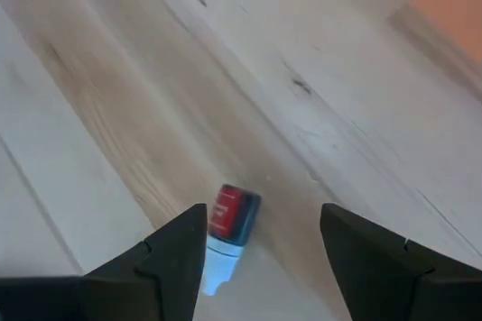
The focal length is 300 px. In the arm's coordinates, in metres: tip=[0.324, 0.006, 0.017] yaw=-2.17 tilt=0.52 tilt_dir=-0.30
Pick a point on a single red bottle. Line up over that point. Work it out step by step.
Single red bottle: at (229, 222)
Where the gripper would land: (269, 212)
Gap right in the image ≈ -0.015 m
Gap up in the image ≈ -0.004 m
Image right, in the arm's axes = (cos(yaw), sin(yaw)) = (cos(-2.17), sin(-2.17)) = (-0.564, -0.826)
Image up, in the arm's axes = (-sin(yaw), cos(yaw)) = (0.826, -0.564)
Move = gap right × image right + gap up × image up = -0.015 × (-0.564, -0.826) + (-0.004) × (0.826, -0.564) = (0.005, 0.015) m
Goal = tip + move = (0.324, 0.006) + (0.005, 0.015) = (0.329, 0.021) m
Length of the move = √(0.005² + 0.015²) = 0.016 m
Already lined up (within 0.02 m)? 0.016 < 0.02, so yes
